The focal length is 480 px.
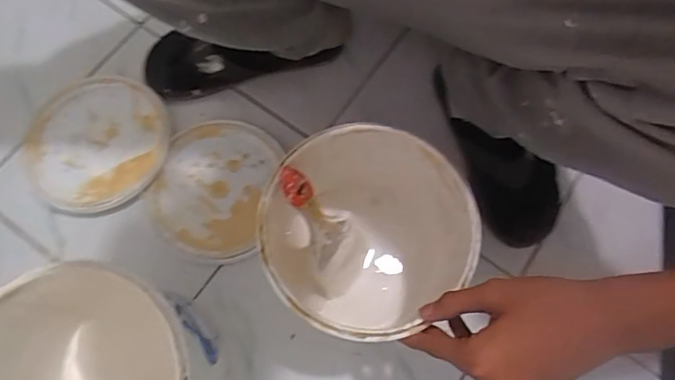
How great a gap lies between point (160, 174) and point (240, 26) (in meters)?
0.202

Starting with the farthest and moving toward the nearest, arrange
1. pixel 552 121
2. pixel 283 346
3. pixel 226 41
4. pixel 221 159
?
pixel 221 159 → pixel 283 346 → pixel 226 41 → pixel 552 121

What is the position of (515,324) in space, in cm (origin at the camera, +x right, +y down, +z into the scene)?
(11.5, 8.7, 31.4)

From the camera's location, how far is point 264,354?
21.28 inches

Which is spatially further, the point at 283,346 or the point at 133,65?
the point at 133,65

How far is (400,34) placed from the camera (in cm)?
64.3

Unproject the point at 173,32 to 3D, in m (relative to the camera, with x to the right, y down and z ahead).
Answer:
(-0.211, -0.203, 0.624)

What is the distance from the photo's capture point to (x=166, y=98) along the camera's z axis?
598 mm

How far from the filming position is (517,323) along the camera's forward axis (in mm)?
313

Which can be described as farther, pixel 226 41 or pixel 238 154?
pixel 238 154

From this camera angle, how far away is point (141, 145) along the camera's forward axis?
58.7 cm

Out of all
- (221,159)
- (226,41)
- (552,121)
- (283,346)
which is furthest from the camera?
(221,159)

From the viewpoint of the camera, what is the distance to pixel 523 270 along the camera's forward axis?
1.877 feet

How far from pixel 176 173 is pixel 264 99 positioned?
0.467ft

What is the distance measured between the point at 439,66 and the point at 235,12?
0.909 feet

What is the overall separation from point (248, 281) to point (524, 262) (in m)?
0.326

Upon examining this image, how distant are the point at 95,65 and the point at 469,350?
57.5cm

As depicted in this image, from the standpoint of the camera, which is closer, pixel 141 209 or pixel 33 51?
pixel 141 209

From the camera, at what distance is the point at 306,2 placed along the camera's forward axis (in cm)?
52.1

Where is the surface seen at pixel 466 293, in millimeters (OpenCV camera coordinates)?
(93, 75, 350)

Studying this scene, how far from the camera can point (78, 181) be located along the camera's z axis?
22.76 inches

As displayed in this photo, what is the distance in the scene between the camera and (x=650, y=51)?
0.286 m

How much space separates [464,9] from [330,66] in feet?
0.860
